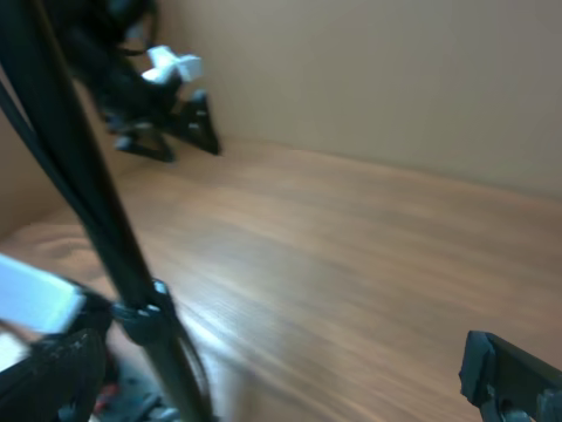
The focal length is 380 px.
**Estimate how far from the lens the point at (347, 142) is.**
103.0 cm.

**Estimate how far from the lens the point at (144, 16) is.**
42.2 cm.

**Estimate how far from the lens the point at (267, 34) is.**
99.3 cm.

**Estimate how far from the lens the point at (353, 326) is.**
57.8 cm.

